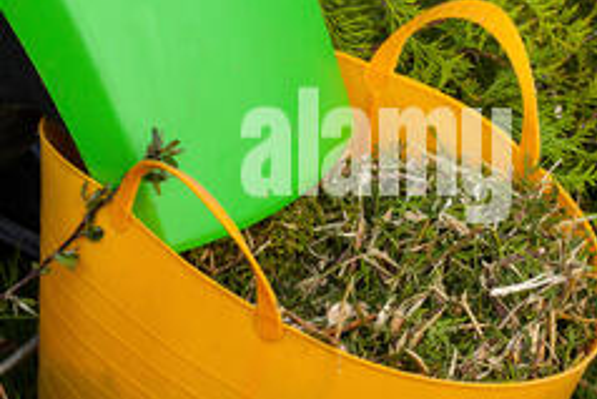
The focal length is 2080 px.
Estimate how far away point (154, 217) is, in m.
1.49
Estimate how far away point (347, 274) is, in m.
1.59
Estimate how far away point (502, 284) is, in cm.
162.1
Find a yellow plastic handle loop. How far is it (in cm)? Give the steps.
Pixel: (262, 284)
Opposite edges: (131, 169), (282, 319)
Size in the image = √((282 − 131)² + (319 − 169)²) = 213 px
True size ≈ 14.6 cm
Distance from the camera = focal length × true size / size in the image = 2080 × 14.6 / 213 = 142.6 cm
